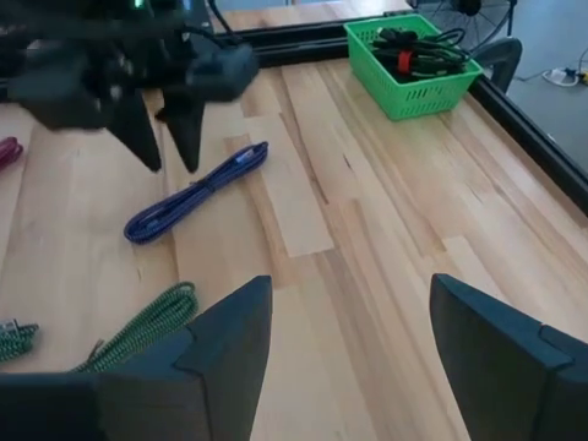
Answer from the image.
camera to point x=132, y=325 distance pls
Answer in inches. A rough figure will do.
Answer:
12
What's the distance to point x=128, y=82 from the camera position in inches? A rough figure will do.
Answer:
10
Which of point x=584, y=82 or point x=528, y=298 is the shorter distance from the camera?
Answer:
point x=528, y=298
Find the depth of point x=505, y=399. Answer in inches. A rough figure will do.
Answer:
3
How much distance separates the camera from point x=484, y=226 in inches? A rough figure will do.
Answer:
14
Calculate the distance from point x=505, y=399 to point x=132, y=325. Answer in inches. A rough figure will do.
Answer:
11
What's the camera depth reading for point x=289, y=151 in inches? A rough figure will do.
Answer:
17
